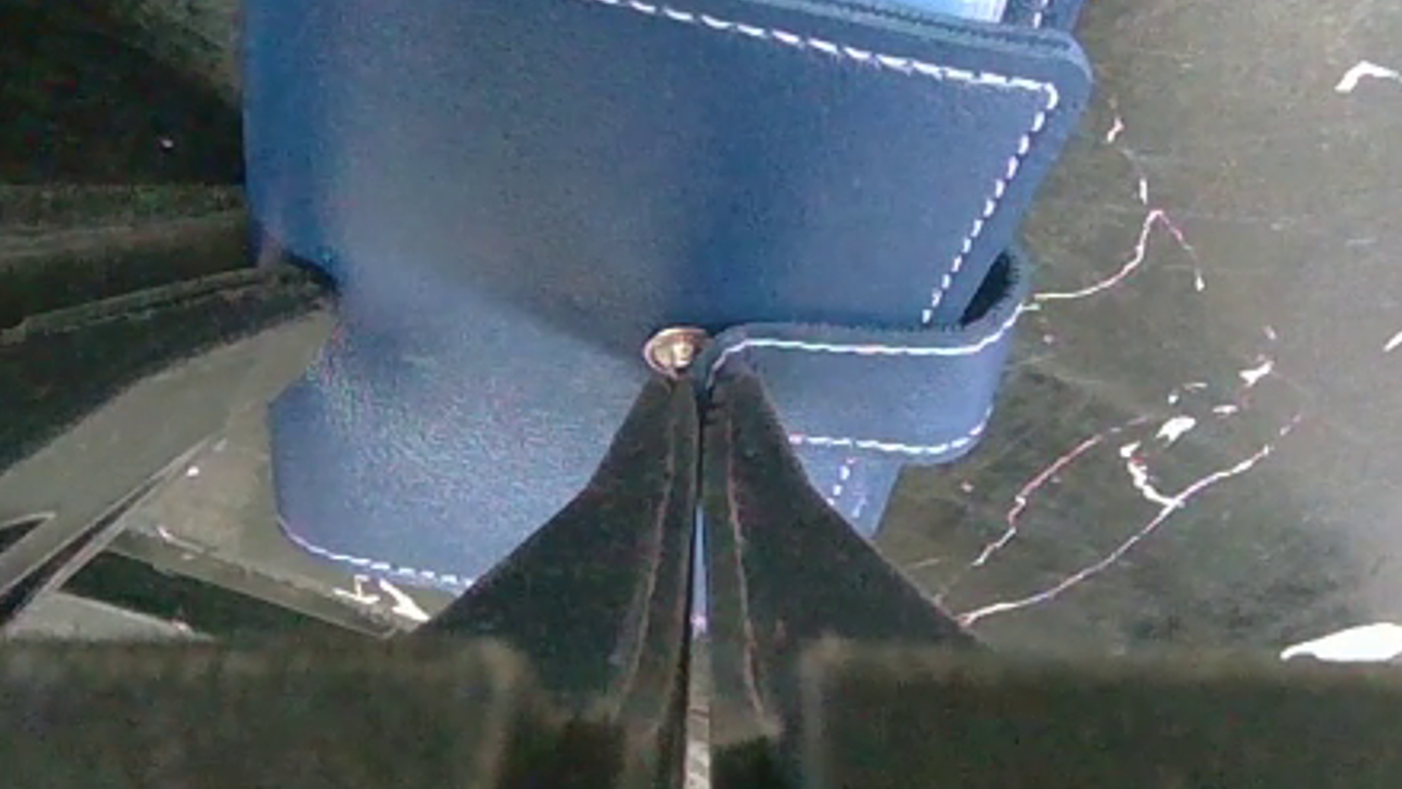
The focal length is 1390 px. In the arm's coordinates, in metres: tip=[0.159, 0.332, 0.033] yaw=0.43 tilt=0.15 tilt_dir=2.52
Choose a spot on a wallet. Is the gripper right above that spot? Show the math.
Wallet: pixel (662, 62)
Where the gripper would land: (711, 277)
Gap right in the image: about -0.004 m
Gap up in the image: about 0.045 m
Image right, in the arm's axes = (cos(yaw), sin(yaw)) = (cos(0.43), sin(0.43)) = (0.909, 0.417)
Image up, in the arm's axes = (-sin(yaw), cos(yaw)) = (-0.417, 0.909)
Move = gap right * image right + gap up * image up = -0.004 * (0.909, 0.417) + 0.045 * (-0.417, 0.909) = (-0.022, 0.039) m
Goal = tip + move = (0.159, 0.332) + (-0.022, 0.039) = (0.137, 0.371) m
Length of the move = sqrt((-0.022)^2 + 0.039^2) = 0.045 m
Lined up (within 0.02 m)? 0.045 >= 0.02, so no
